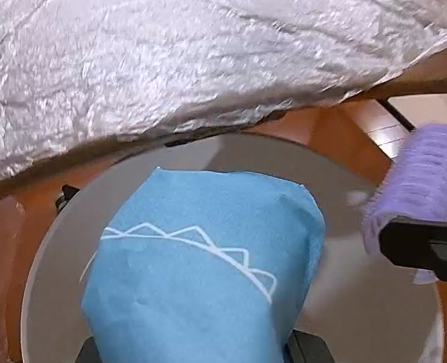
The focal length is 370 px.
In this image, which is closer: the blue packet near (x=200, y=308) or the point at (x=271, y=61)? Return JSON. {"value": "blue packet near (x=200, y=308)"}
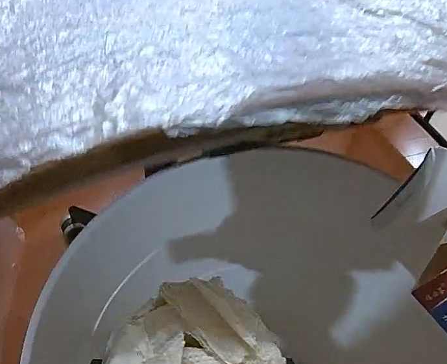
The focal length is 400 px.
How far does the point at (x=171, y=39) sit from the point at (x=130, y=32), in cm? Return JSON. {"value_cm": 1.4}
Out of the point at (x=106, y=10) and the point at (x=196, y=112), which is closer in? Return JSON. {"value": "point at (x=196, y=112)"}
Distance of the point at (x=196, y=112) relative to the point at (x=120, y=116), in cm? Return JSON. {"value_cm": 1.8}
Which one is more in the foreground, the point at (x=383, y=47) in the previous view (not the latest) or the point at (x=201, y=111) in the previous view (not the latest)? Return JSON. {"value": "point at (x=201, y=111) in the previous view (not the latest)"}
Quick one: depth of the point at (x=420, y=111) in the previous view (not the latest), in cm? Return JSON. {"value_cm": 112.7}
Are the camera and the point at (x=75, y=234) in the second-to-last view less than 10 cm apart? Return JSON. {"value": false}
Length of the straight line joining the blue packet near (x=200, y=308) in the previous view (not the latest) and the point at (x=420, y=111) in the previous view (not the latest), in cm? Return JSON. {"value_cm": 128.4}
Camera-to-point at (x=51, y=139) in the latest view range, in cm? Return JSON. {"value_cm": 8.8}
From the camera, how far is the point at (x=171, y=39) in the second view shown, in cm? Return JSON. {"value_cm": 11.7}
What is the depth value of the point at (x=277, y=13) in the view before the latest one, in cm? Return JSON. {"value_cm": 20.7}
